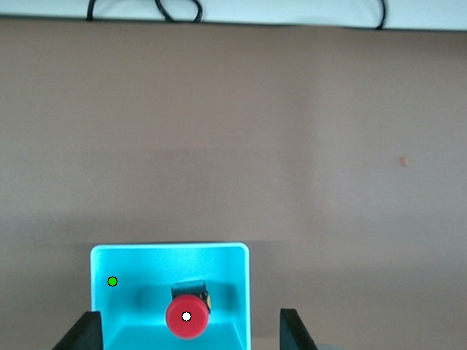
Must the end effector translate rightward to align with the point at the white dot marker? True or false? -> false
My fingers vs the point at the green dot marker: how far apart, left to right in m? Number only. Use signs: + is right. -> -0.096
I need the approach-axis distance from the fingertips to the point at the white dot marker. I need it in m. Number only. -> 0.108
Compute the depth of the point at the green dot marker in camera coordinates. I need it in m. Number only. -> 0.333
